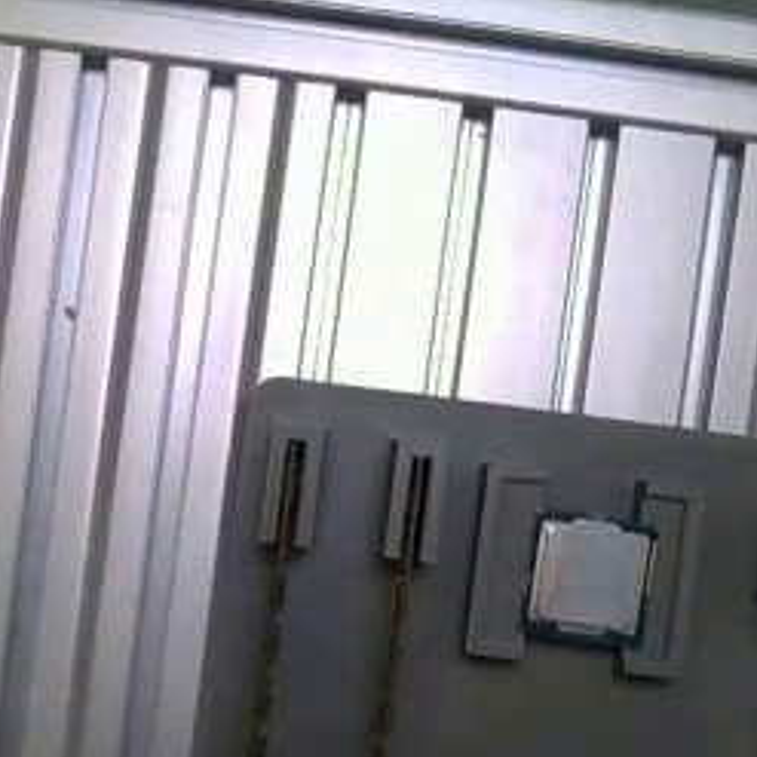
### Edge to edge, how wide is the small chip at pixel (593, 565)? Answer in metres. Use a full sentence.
The span of the small chip at pixel (593, 565) from edge to edge is 0.03 metres.

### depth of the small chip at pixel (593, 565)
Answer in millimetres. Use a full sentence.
Measured from the camera, the small chip at pixel (593, 565) is 355 millimetres away.

